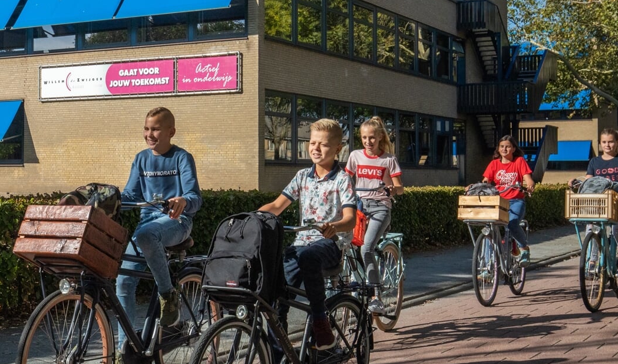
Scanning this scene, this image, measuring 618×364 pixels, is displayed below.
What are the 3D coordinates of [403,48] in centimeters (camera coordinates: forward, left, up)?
(2993, -307, 438)

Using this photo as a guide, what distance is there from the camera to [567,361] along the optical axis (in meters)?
7.28

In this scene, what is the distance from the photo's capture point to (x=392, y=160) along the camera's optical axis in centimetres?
863

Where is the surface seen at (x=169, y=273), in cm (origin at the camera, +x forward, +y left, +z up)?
(575, 89, -59)

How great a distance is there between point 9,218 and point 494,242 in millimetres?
5303

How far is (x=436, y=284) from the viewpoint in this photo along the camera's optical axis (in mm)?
12247

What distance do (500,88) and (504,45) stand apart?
432cm

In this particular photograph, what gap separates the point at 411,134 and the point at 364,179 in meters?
22.4

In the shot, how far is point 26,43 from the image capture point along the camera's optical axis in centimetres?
2441

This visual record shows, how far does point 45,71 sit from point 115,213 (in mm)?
19822

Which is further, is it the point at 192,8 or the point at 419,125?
the point at 419,125

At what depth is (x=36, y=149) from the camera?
24.3 meters

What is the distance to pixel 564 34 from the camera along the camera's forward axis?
39670 mm

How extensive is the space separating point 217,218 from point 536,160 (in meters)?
26.3

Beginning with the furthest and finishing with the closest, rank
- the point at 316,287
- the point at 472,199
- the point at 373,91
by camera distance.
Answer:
the point at 373,91, the point at 472,199, the point at 316,287

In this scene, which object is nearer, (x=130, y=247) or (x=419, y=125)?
(x=130, y=247)

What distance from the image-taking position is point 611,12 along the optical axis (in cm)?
3874

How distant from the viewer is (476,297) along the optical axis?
1089cm

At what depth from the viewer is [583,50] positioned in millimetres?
40111

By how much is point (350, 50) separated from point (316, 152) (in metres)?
20.6

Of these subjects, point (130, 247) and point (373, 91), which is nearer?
point (130, 247)

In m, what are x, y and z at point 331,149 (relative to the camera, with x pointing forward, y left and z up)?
(5.87, -0.14, 0.21)

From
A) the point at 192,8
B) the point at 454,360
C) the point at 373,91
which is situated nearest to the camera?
the point at 454,360
